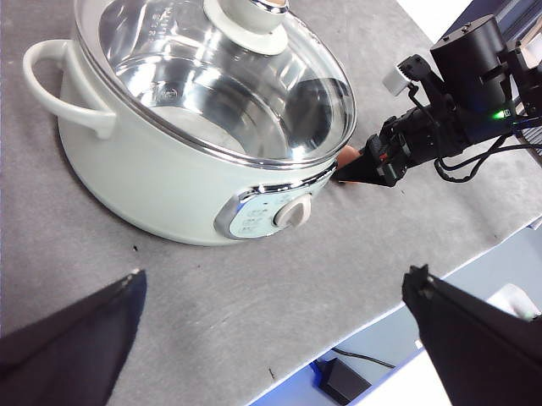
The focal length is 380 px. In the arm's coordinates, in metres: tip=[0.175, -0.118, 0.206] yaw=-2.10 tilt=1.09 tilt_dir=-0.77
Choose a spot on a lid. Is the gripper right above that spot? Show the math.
Lid: pixel (255, 107)
Going straight down, the gripper lands at: (155, 403)
Gap right in the image ≈ 0.039 m
Gap up in the image ≈ 0.287 m
Image right, in the arm's axes = (cos(yaw), sin(yaw)) = (cos(-2.10), sin(-2.10)) = (-0.505, -0.863)
Image up, in the arm's axes = (-sin(yaw), cos(yaw)) = (0.863, -0.505)
Move = gap right × image right + gap up × image up = 0.039 × (-0.505, -0.863) + 0.287 × (0.863, -0.505) = (0.228, -0.179) m
Target = tip + move = (0.175, -0.118) + (0.228, -0.179) = (0.403, -0.297) m
Length of the move = √(0.228² + (-0.179)²) = 0.290 m
Lined up (within 0.02 m)? 0.290 ≥ 0.02, so no
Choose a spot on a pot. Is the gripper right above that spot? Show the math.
Pot: pixel (206, 113)
Going straight down, the gripper lands at: (155, 403)
Gap right in the image ≈ -0.008 m (measured parallel to the ground, though from here the point appears right of the landing spot)
Gap up in the image ≈ 0.289 m
Image right, in the arm's axes = (cos(yaw), sin(yaw)) = (cos(-2.10), sin(-2.10)) = (-0.505, -0.863)
Image up, in the arm's axes = (-sin(yaw), cos(yaw)) = (0.863, -0.505)
Move = gap right × image right + gap up × image up = -0.008 × (-0.505, -0.863) + 0.289 × (0.863, -0.505) = (0.253, -0.139) m
Target = tip + move = (0.175, -0.118) + (0.253, -0.139) = (0.428, -0.257) m
Length of the move = √(0.253² + (-0.139)²) = 0.289 m
Lined up (within 0.02 m)? 0.289 ≥ 0.02, so no
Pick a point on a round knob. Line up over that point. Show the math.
Round knob: pixel (294, 215)
Going straight down, the gripper lands at: (155, 403)
Gap right in the image ≈ 0.071 m
Gap up in the image ≈ 0.133 m
Image right, in the arm's axes = (cos(yaw), sin(yaw)) = (cos(-2.10), sin(-2.10)) = (-0.505, -0.863)
Image up, in the arm's axes = (-sin(yaw), cos(yaw)) = (0.863, -0.505)
Move = gap right × image right + gap up × image up = 0.071 × (-0.505, -0.863) + 0.133 × (0.863, -0.505) = (0.079, -0.128) m
Target = tip + move = (0.175, -0.118) + (0.079, -0.128) = (0.254, -0.246) m
Length of the move = √(0.079² + (-0.128)²) = 0.150 m
Lined up before the move (within 0.02 m)? 0.150 ≥ 0.02, so no
